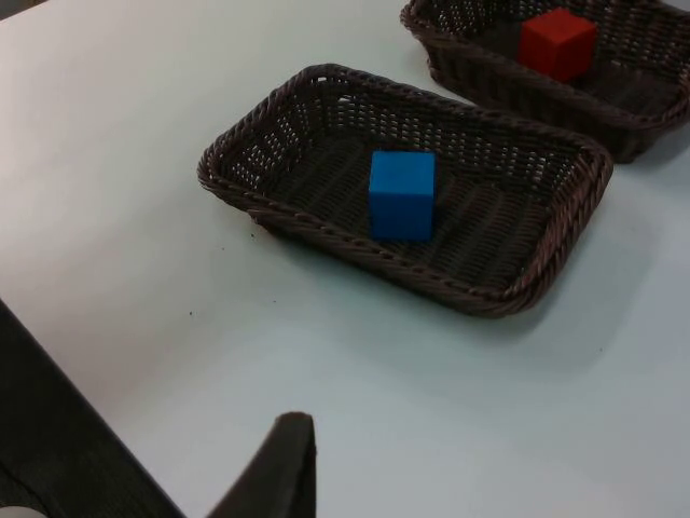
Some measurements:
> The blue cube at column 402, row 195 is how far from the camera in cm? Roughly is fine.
around 49 cm
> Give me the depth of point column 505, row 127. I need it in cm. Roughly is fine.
around 54 cm
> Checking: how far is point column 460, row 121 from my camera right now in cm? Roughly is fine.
around 56 cm
